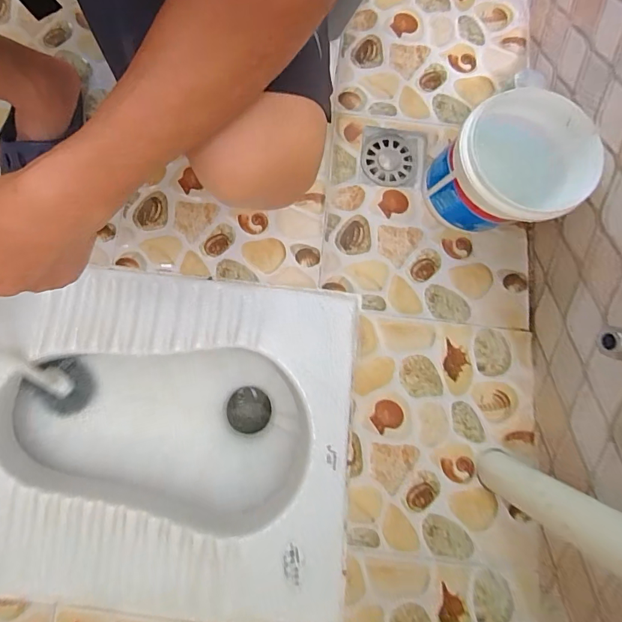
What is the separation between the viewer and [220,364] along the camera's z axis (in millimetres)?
751

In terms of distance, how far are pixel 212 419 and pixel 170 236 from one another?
1.076 ft

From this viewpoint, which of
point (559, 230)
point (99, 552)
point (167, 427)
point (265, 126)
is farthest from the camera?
point (167, 427)

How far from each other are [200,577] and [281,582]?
0.102 meters

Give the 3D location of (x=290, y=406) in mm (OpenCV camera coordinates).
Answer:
(-43, 152, 734)

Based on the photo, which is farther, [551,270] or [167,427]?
[167,427]

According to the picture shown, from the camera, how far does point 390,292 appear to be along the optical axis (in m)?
0.620

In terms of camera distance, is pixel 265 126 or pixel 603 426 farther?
pixel 603 426

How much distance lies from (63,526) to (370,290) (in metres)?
0.510

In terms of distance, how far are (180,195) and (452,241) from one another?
1.329 feet

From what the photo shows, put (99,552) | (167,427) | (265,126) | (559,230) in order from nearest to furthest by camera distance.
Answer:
(265,126)
(99,552)
(559,230)
(167,427)

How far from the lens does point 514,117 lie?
1.980ft

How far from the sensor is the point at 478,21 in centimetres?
66.4

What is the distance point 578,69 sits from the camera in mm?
578

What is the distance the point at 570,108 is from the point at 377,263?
0.974 ft

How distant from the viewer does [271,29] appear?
222 mm

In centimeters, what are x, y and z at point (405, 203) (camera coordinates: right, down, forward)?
(13.4, -16.5, 63.1)

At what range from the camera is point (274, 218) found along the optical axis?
596 millimetres

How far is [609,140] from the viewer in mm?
533

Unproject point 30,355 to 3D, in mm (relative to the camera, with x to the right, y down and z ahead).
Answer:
(-385, 60, 530)

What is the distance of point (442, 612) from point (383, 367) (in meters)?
0.299

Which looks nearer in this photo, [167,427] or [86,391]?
[86,391]

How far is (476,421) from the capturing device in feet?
2.084
